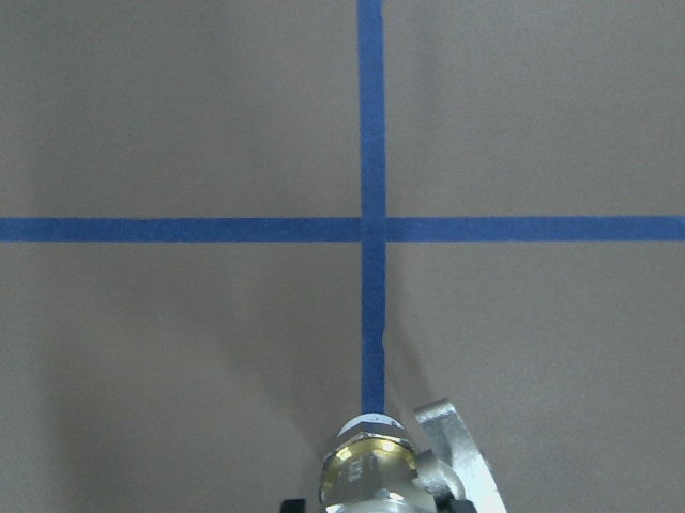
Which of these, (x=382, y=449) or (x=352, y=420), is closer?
(x=382, y=449)

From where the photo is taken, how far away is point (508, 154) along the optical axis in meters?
0.197

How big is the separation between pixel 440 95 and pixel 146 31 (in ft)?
0.392

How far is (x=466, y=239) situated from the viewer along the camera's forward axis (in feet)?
0.660

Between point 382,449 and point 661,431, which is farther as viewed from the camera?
point 661,431

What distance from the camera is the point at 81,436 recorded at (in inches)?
8.57

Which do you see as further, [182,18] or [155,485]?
[155,485]

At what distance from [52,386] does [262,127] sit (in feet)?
0.473

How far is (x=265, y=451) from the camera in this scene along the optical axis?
0.215 m

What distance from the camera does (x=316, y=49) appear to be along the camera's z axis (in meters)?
0.195

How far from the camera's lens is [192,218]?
0.205 metres

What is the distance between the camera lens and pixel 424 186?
7.85 inches

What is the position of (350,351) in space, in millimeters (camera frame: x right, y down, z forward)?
(3, 39, 208)

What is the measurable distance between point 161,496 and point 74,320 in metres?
0.087

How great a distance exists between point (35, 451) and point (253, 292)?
4.83 inches

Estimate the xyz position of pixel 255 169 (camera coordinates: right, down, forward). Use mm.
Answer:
(-35, -36, 201)

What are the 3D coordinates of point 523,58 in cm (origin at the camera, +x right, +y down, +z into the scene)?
(7.0, -7.8, 19.2)

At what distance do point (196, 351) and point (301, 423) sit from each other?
0.054 meters

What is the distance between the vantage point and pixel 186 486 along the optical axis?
0.716ft

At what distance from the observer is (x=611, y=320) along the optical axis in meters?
0.203

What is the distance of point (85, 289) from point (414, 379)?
14.4cm
